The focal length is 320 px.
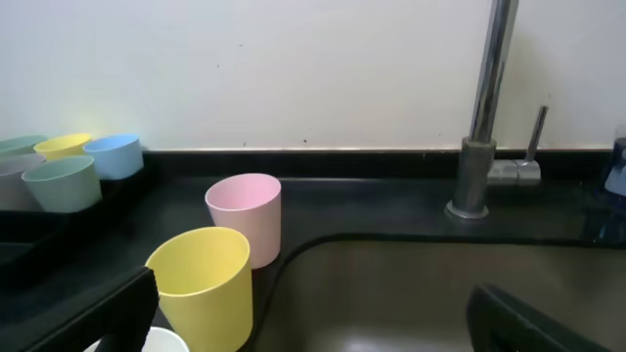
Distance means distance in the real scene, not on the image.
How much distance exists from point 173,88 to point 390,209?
368mm

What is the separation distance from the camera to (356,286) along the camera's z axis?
304mm

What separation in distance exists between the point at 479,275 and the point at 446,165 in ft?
0.637

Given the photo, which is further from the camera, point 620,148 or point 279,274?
point 620,148

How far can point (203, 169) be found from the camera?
20.54 inches

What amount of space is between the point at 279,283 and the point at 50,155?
1.331ft

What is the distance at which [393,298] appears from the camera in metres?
0.293

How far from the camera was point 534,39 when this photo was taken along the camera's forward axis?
40.0 cm

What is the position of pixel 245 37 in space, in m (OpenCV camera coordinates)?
(-0.092, -0.196, 0.443)

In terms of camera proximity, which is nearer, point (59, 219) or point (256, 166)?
point (59, 219)

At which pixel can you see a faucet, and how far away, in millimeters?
[485, 117], 341 millimeters

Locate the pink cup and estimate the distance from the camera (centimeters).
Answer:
(245, 215), 29.7 centimeters

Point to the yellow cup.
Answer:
[203,284]

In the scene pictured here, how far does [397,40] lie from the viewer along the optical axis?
1.378 ft

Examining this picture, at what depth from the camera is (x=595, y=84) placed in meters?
0.414

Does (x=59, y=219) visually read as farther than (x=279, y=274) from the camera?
Yes

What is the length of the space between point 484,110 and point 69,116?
2.038 ft

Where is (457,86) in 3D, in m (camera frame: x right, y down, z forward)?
(0.199, -0.126, 0.436)

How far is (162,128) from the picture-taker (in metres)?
0.521

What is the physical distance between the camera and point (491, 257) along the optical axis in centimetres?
32.8
